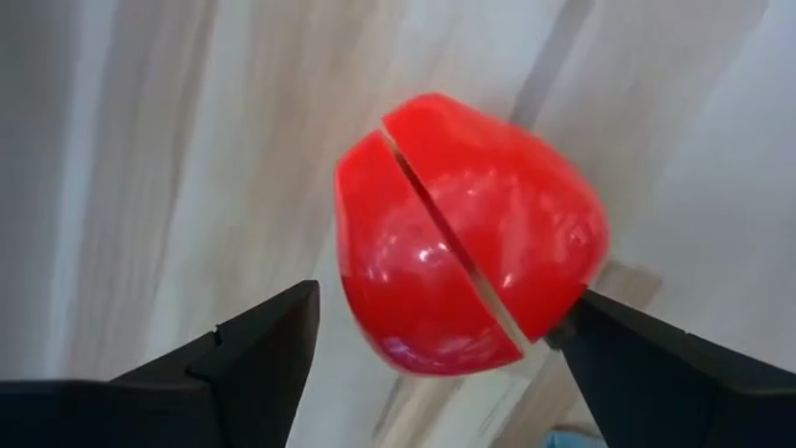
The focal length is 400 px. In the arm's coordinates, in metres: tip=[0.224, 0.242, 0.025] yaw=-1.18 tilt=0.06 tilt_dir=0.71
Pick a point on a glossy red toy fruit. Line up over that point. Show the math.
Glossy red toy fruit: at (467, 237)
Going straight down, the gripper lands at: (438, 298)
Error right in the picture ≈ 0.003 m
Error up in the picture ≈ 0.027 m
Picture right, in the arm's axes = (cos(yaw), sin(yaw)) = (cos(-1.18), sin(-1.18)) = (0.381, -0.925)
Picture up, in the arm's axes = (-sin(yaw), cos(yaw)) = (0.925, 0.381)
Move = error right × picture right + error up × picture up = 0.003 × (0.381, -0.925) + 0.027 × (0.925, 0.381) = (0.026, 0.008) m
New position = tip + move = (0.224, 0.242) + (0.026, 0.008) = (0.250, 0.250) m
Distance to move = √(0.026² + 0.008²) = 0.027 m
Lined up before the move (within 0.02 m)? 0.027 ≥ 0.02, so no
